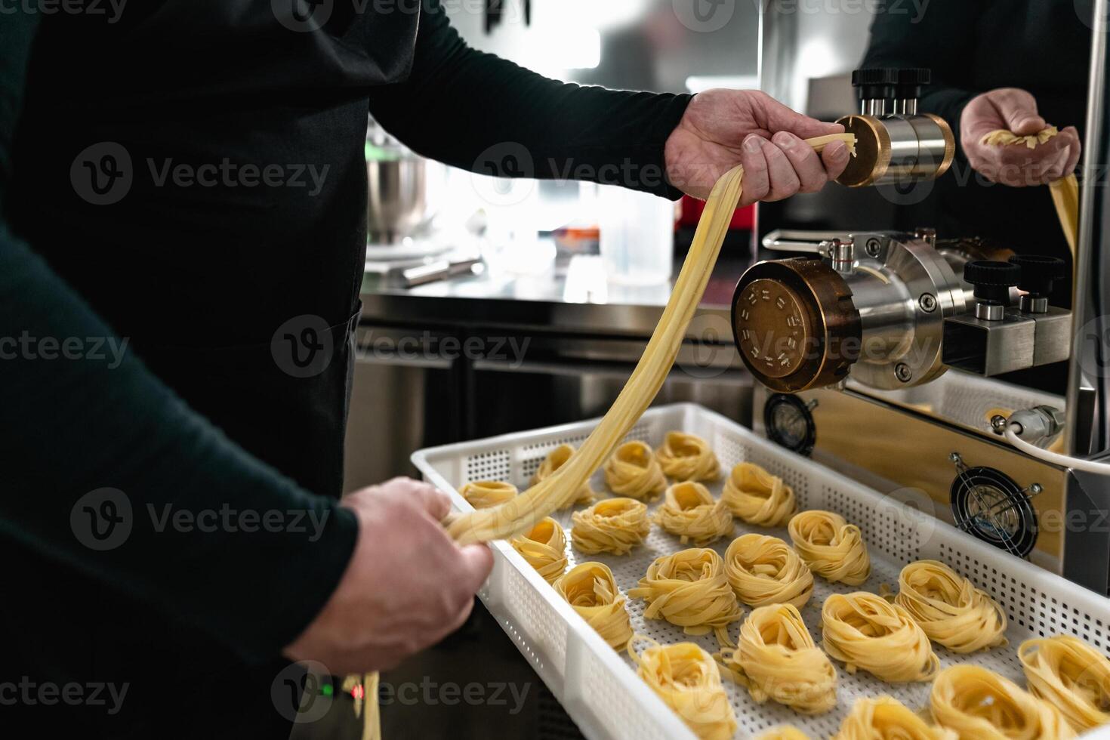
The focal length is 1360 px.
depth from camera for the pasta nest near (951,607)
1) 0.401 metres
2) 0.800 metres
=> 2
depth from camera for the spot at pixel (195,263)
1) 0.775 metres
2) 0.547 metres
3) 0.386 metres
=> 1
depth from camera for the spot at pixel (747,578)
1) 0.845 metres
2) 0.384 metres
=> 1
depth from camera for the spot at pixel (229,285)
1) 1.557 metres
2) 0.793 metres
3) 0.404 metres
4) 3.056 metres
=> 2
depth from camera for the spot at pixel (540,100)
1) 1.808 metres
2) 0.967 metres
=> 2
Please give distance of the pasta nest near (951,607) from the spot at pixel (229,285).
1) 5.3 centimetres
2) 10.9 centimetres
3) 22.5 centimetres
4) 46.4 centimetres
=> 4
